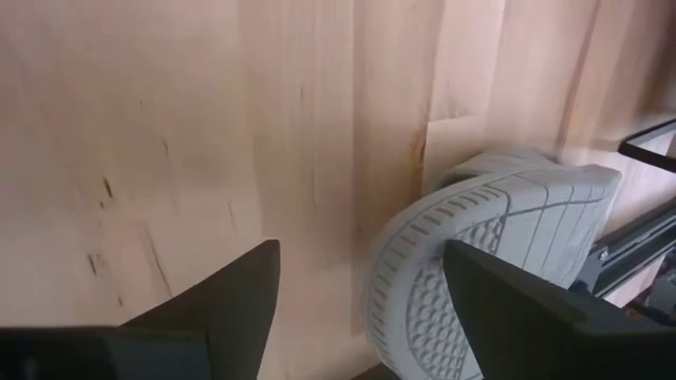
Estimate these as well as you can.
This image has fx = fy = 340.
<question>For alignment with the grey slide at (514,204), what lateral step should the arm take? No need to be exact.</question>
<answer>Roughly 6 cm right.</answer>
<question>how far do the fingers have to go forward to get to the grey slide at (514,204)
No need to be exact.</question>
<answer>Around 3 cm forward.</answer>
